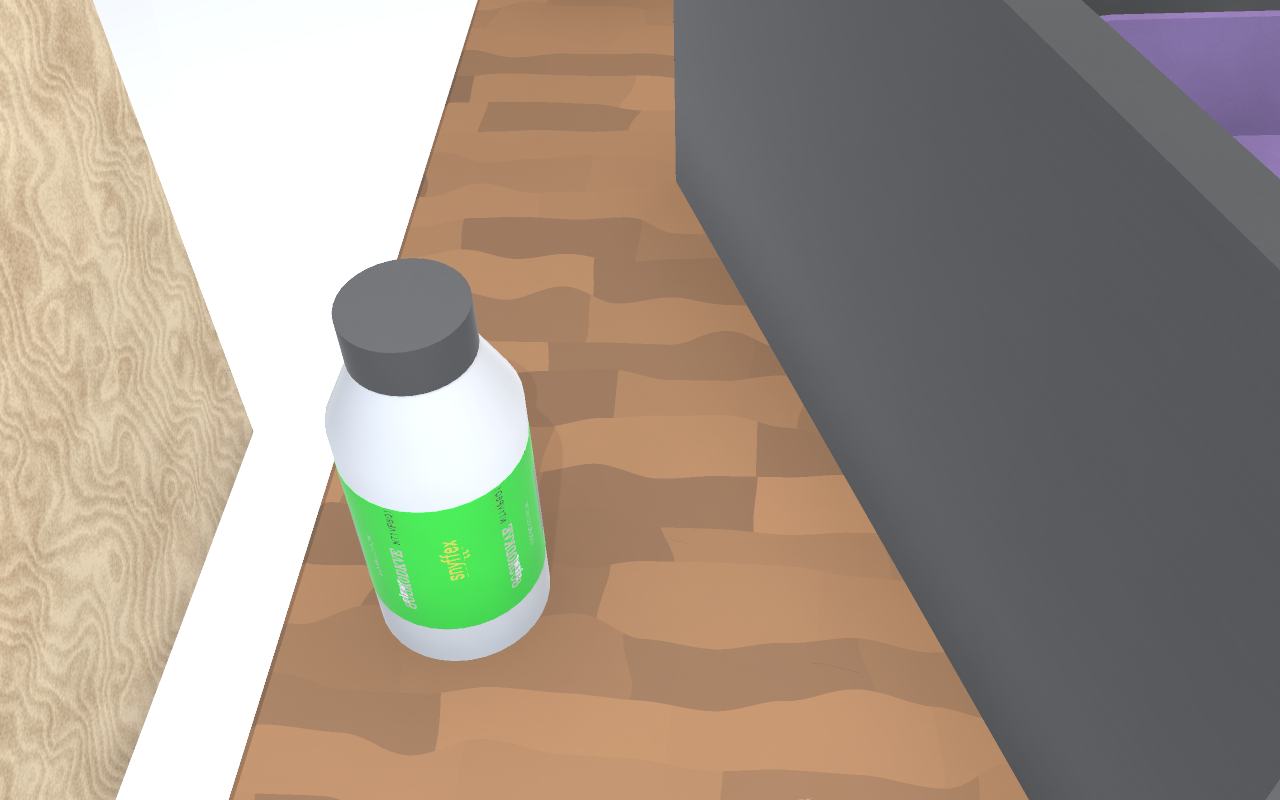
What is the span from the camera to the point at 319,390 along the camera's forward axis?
125.4 cm

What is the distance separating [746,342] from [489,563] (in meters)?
0.138

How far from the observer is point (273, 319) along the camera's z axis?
1326 mm

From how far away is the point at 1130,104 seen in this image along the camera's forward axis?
0.678 feet

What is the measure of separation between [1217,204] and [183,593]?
3.342 ft

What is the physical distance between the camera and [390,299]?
0.278 metres

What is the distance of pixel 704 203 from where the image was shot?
1.461 ft

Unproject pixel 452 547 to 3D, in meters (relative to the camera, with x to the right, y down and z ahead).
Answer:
(-0.044, 0.034, 0.302)

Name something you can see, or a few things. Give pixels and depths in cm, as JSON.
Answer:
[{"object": "bottle", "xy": [436, 463], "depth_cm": 28.3}]

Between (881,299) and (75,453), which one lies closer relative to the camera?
(881,299)

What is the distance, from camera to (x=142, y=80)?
1.641 meters

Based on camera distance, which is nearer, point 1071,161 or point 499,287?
point 1071,161

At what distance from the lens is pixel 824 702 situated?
1.068 ft

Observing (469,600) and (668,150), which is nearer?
(469,600)

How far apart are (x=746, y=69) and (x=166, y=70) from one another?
147.2 centimetres

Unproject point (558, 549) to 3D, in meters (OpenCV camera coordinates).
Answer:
(-0.023, 0.042, 0.361)

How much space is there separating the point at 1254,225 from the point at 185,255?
3.248 ft

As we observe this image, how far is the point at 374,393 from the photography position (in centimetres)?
27.8
